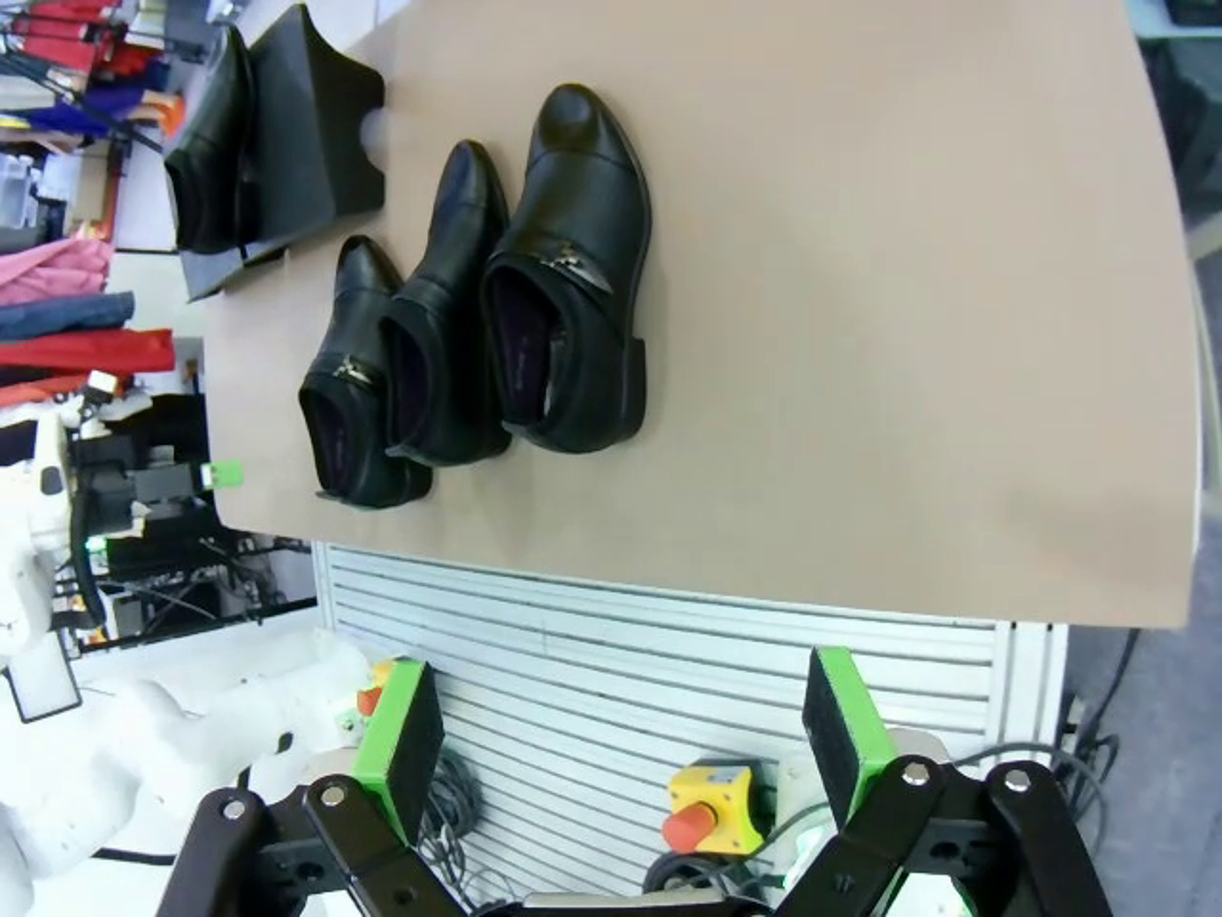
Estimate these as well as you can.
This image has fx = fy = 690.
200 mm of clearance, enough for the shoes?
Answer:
yes
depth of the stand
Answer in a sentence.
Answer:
It's roughly 574 mm from the lens.
